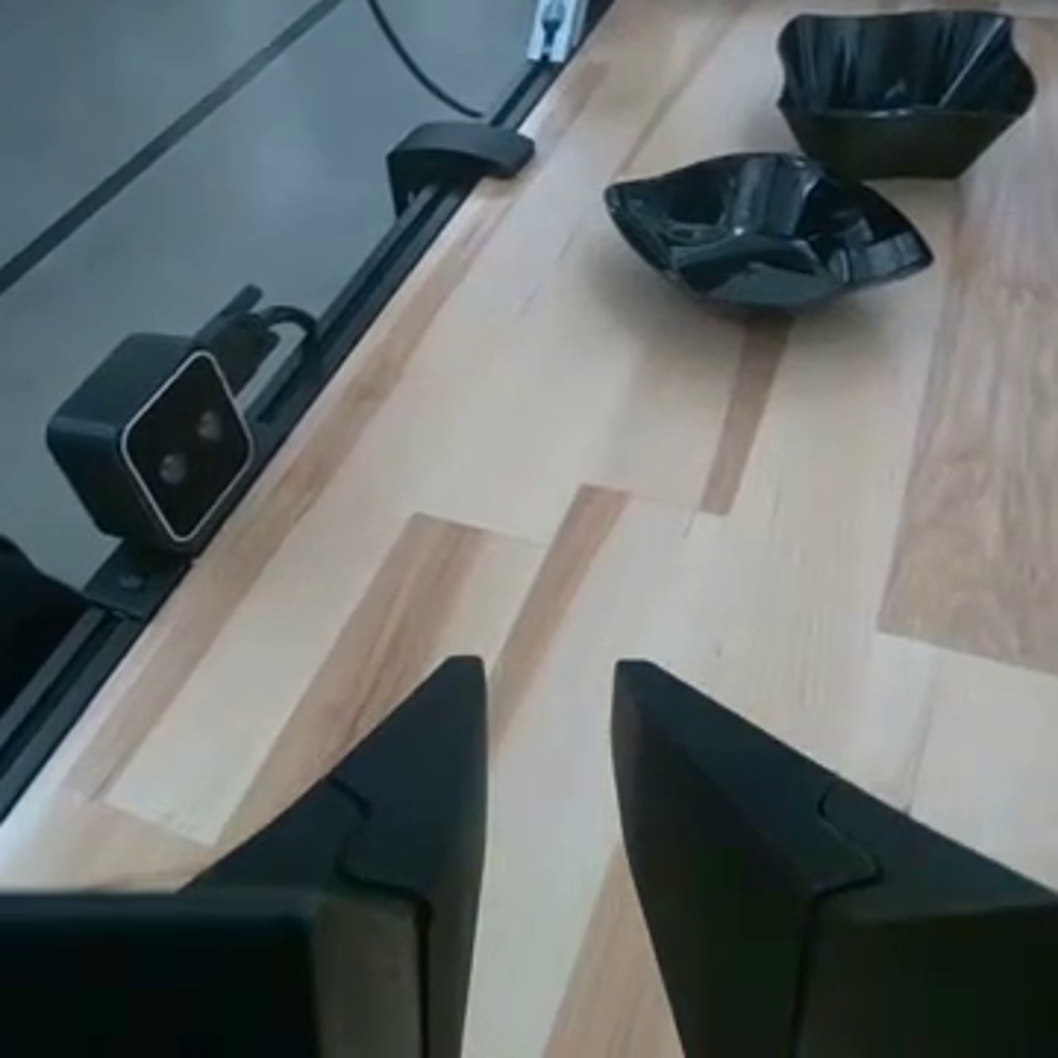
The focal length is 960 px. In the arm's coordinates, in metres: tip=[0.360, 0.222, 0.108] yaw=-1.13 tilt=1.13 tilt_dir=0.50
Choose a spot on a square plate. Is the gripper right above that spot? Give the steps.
Square plate: pixel (900, 83)
Going straight down, the gripper lands at: (584, 1024)
Gap right in the image ~ 0.161 m
Gap up in the image ~ 0.334 m
Image right, in the arm's axes = (cos(yaw), sin(yaw)) = (cos(-1.13), sin(-1.13)) = (0.427, -0.904)
Image up, in the arm's axes = (-sin(yaw), cos(yaw)) = (0.904, 0.427)
Move = gap right * image right + gap up * image up = 0.161 * (0.427, -0.904) + 0.334 * (0.904, 0.427) = (0.371, -0.003) m
Goal = tip + move = (0.360, 0.222) + (0.371, -0.003) = (0.731, 0.219) m
Length of the move = sqrt(0.371**2 + (-0.003)**2) = 0.371 m
Lined up (within 0.02 m)? 0.371 >= 0.02, so no
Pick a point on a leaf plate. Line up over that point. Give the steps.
Leaf plate: pixel (768, 227)
Going straight down, the gripper lands at: (584, 1024)
Gap right in the image ~ 0.088 m
Gap up in the image ~ 0.246 m
Image right, in the arm's axes = (cos(yaw), sin(yaw)) = (cos(-1.13), sin(-1.13)) = (0.427, -0.904)
Image up, in the arm's axes = (-sin(yaw), cos(yaw)) = (0.904, 0.427)
Move = gap right * image right + gap up * image up = 0.088 * (0.427, -0.904) + 0.246 * (0.904, 0.427) = (0.260, 0.025) m
Goal = tip + move = (0.360, 0.222) + (0.260, 0.025) = (0.620, 0.247) m
Length of the move = sqrt(0.260**2 + 0.025**2) = 0.261 m
Lined up already (within 0.02 m)? 0.261 >= 0.02, so no
